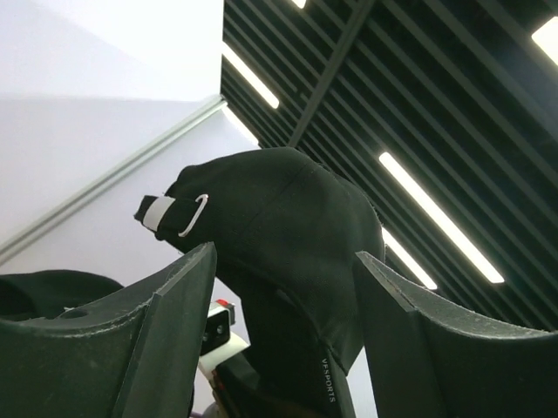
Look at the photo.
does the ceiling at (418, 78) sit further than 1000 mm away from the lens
yes

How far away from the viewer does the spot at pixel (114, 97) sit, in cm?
64.2 cm

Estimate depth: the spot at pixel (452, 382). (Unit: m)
0.062 m

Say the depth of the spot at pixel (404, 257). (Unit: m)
3.034 m

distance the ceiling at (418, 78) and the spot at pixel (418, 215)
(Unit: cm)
110.7 cm

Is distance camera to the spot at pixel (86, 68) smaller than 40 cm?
no

